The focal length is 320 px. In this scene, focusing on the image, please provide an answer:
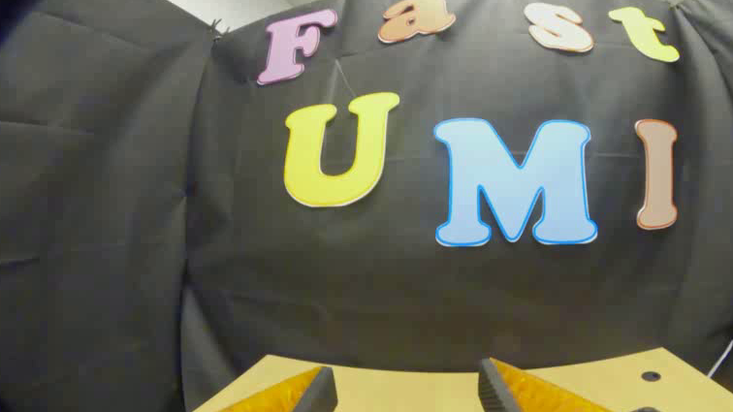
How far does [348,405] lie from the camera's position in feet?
1.66

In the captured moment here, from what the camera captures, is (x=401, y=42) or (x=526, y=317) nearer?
(x=526, y=317)

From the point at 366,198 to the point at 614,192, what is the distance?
0.64 meters

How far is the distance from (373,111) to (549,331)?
80.8cm

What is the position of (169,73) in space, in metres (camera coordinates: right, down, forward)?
(-0.755, -0.568, 0.873)

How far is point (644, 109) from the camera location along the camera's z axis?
1.860ft

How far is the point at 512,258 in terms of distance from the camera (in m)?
0.64

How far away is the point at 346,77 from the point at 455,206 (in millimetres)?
595

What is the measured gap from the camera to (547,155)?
648 mm

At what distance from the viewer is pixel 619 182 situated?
576mm

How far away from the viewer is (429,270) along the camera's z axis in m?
0.70

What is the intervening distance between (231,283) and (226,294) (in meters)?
0.05

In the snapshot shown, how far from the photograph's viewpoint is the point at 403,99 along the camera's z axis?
821mm

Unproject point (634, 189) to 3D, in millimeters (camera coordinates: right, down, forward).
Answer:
(674, -62, 561)

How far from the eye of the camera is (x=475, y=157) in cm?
70.4

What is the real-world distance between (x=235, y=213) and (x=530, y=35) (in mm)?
1133

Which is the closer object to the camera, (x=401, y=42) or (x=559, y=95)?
(x=559, y=95)

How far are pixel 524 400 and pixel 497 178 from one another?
2.195ft

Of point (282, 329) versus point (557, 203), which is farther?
point (282, 329)

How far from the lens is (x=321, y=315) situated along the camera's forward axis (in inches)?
30.47

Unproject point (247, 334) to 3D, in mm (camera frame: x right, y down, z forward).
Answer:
(-387, 449, 840)
